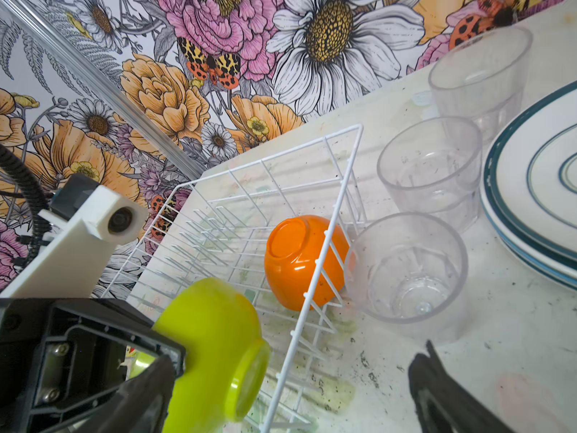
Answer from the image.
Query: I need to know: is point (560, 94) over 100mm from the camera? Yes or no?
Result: yes
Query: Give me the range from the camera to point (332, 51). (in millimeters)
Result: 507mm
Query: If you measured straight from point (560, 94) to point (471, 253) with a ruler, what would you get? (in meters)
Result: 0.153m
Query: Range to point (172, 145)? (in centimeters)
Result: 86.6cm
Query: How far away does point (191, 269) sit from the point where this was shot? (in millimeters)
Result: 539mm
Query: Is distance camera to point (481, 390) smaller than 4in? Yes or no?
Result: no
